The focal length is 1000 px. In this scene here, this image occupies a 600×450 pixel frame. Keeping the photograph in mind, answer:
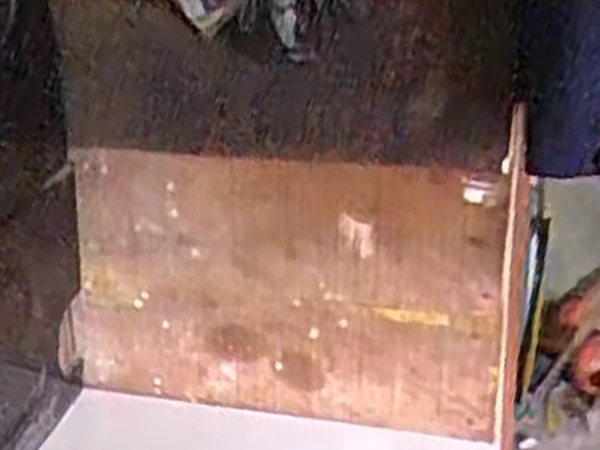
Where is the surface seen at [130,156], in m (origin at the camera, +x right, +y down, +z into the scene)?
(-0.206, -0.083, 1.208)

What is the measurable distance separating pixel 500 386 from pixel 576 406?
4.200ft

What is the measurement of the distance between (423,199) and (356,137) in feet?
0.346

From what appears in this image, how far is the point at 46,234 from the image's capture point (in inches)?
49.64

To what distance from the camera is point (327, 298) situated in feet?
3.955

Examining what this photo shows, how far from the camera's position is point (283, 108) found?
1.212m

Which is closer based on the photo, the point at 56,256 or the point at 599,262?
the point at 56,256

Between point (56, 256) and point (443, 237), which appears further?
point (56, 256)

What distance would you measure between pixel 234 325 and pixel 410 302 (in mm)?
223

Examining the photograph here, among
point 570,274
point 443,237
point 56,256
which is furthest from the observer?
point 570,274

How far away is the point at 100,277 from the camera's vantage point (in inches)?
50.17

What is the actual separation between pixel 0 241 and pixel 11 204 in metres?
0.055

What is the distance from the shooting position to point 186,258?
1237 mm

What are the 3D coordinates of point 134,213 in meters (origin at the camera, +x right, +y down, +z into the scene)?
(-0.205, -0.014, 1.229)

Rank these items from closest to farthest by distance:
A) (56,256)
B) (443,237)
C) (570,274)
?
(443,237), (56,256), (570,274)

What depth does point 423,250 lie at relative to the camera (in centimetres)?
116.8

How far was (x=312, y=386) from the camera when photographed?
127.3 centimetres

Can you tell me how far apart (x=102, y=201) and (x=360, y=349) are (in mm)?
367

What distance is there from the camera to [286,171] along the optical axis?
3.772ft

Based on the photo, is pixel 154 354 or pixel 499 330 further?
pixel 154 354

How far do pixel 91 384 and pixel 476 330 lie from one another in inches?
19.96

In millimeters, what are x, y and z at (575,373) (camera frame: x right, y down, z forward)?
(634, 349, 2425)

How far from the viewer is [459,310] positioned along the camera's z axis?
46.48 inches
